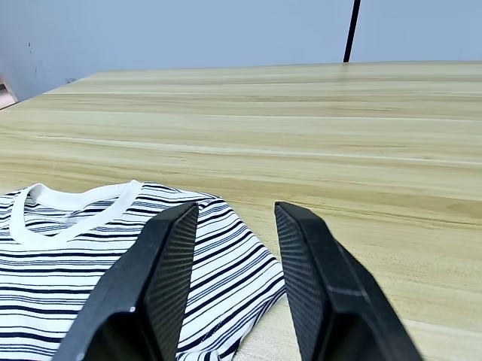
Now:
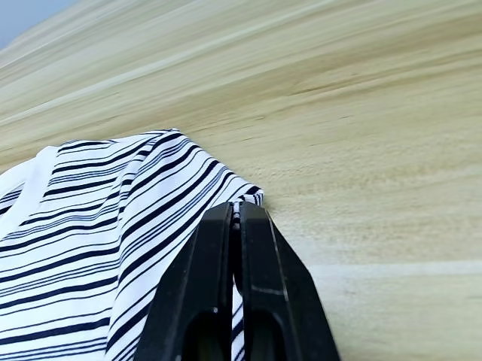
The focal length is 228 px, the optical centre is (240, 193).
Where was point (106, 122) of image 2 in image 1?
[170, 174]
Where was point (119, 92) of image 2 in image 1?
[183, 157]
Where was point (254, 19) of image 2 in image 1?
[281, 145]
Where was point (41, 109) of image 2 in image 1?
[121, 145]
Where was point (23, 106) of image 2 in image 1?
[105, 136]
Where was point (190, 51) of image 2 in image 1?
[237, 149]
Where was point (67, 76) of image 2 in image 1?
[145, 128]
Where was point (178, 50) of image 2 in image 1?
[229, 145]
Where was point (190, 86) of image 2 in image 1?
[232, 172]
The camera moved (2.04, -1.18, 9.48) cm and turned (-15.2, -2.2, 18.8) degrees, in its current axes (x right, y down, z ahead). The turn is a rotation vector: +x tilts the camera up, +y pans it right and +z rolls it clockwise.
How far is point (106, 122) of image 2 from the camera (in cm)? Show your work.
Same point in image 1: (170, 174)
Lens distortion: small
Without the rotation = (170, 174) rotated by (15.2, 2.2, -18.8) degrees = (164, 136)
Shift in x = 164 - 106 = 58 px
Pixels from centre = 164 - 240 = -76 px
Depth = (focal length * move right - pixels from centre * move ahead) / shift = (228 * 2.04 - (-76) * 9.48) / 58 = (465.12 - (-720.48)) / 58 = 1185.6 / 58 = 20.4 cm
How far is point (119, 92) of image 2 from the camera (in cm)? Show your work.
Same point in image 1: (183, 157)
Lens distortion: small
Without the rotation = (183, 157) rotated by (15.2, 2.2, -18.8) degrees = (169, 114)
Shift in x = 169 - 119 = 50 px
Pixels from centre = 169 - 240 = -71 px
Depth = (focal length * move right - pixels from centre * move ahead) / shift = (228 * 2.04 - (-71) * 9.48) / 50 = (465.12 - (-673.08)) / 50 = 1138.2 / 50 = 22.8 cm
